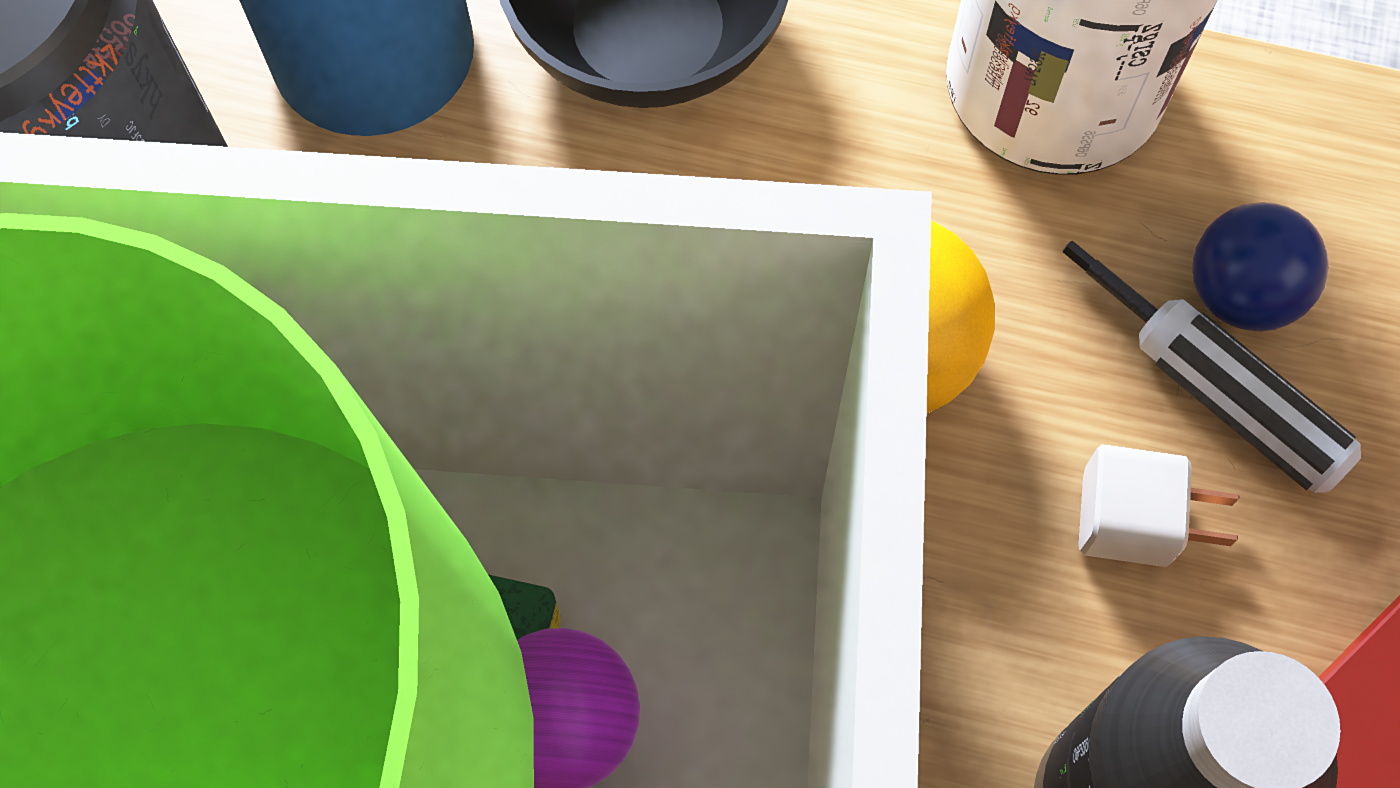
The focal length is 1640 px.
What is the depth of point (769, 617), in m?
0.482
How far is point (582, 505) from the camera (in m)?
0.495
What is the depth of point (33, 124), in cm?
40.3
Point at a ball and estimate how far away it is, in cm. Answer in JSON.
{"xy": [1260, 266], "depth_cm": 48.7}
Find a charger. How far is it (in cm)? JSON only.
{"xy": [1142, 507], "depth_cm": 47.2}
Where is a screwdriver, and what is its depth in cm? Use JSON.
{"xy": [1236, 385], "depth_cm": 49.1}
